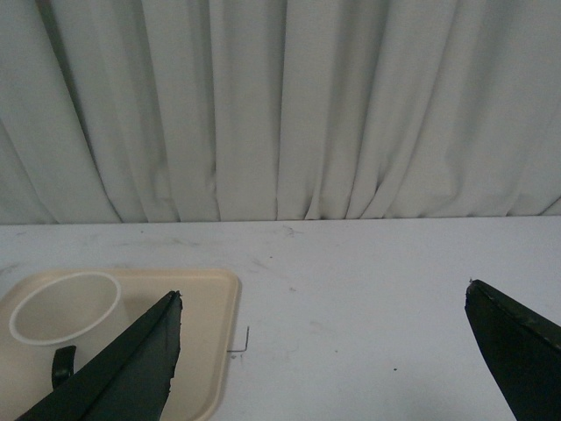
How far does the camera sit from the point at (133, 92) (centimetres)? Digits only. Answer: 48.0
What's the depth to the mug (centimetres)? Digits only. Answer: 37.9
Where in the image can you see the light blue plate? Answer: not visible
